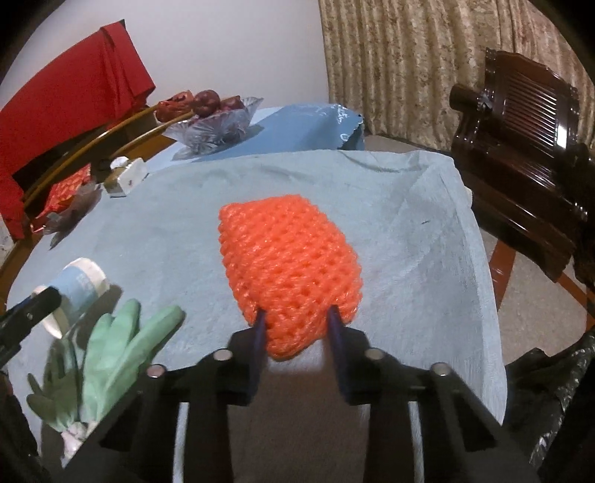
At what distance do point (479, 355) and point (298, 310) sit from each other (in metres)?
0.104

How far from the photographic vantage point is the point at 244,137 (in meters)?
0.506

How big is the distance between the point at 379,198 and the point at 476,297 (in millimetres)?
142

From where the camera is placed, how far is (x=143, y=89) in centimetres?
77.0

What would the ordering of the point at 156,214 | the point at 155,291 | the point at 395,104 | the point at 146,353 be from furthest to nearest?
1. the point at 395,104
2. the point at 156,214
3. the point at 155,291
4. the point at 146,353

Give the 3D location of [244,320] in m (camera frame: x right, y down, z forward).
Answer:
(-0.037, 0.047, 0.152)

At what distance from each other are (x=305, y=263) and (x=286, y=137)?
1.375ft

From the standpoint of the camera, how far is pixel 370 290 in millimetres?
151

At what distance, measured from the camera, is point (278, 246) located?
0.138m

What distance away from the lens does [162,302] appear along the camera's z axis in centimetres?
17.3

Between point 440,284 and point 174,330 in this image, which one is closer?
point 440,284

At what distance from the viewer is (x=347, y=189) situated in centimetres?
23.5

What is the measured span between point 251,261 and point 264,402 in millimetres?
85

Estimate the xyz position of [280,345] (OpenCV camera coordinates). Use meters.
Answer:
(-0.009, 0.047, 0.109)

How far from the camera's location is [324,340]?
13.4cm

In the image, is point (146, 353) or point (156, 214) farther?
point (156, 214)

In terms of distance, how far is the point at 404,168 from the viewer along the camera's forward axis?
23.1 centimetres
